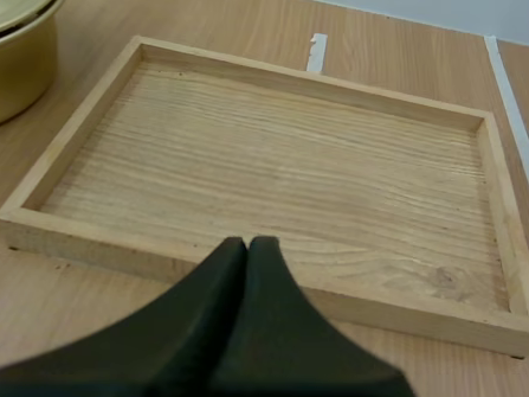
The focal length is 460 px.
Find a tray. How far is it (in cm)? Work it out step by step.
Location: (193, 148)
Opposite edges: (56, 137), (524, 239)
Size in pixels = √((524 - 56)² + (239 - 137)²) = 479 px
Real size ≈ 26.1 cm
Depth = focal length × real size / size in pixels = 460 × 26.1 / 479 = 25.1 cm
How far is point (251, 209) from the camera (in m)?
0.25
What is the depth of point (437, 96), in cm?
36.8
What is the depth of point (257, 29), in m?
0.40
